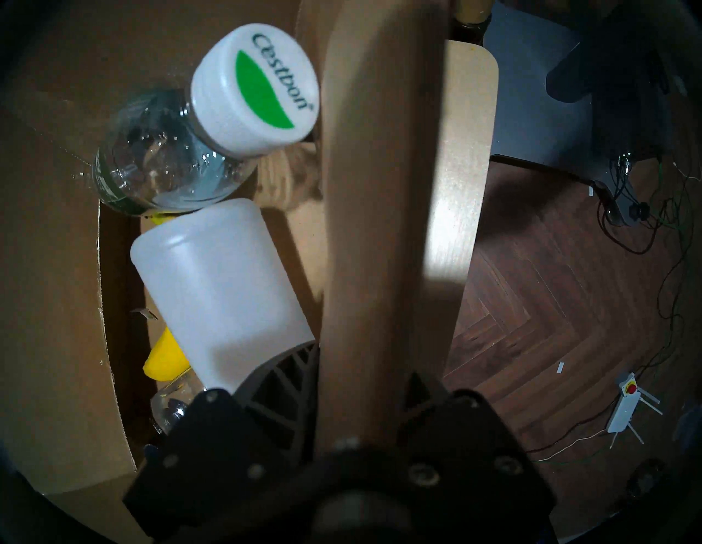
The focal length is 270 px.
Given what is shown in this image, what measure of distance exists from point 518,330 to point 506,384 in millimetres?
229

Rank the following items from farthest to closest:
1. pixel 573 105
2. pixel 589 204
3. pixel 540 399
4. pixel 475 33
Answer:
pixel 540 399 > pixel 589 204 > pixel 573 105 > pixel 475 33

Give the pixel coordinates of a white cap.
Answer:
[255,91]

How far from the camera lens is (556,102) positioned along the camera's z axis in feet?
2.264

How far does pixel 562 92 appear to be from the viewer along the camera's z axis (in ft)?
2.137

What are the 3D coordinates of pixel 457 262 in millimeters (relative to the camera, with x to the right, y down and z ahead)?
(76, -8, 184)

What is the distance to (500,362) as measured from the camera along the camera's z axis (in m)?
0.964

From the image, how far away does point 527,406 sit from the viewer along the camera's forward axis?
3.211 ft

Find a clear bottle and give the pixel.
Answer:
(159, 159)

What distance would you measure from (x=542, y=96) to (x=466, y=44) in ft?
2.780

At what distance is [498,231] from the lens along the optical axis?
0.887m

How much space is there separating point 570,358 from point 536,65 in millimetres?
1063

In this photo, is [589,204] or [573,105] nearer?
[573,105]

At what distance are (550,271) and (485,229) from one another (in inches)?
11.45

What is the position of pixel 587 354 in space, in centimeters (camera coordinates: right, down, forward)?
(94.8, 32.4, 91.0)

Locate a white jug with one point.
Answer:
(223, 285)

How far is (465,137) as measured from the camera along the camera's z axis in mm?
167

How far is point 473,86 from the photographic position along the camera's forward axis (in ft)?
0.525

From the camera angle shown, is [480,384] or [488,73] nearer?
[488,73]

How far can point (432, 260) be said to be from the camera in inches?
7.27
